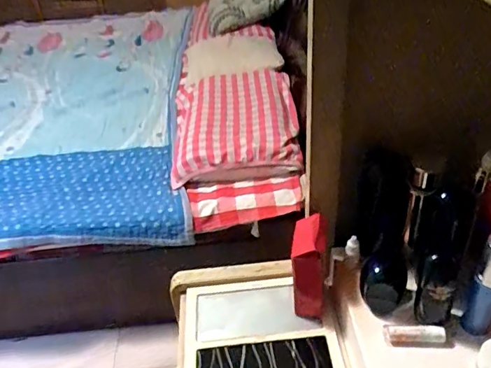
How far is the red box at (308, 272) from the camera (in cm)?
65.2
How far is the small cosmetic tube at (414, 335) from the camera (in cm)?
55.6
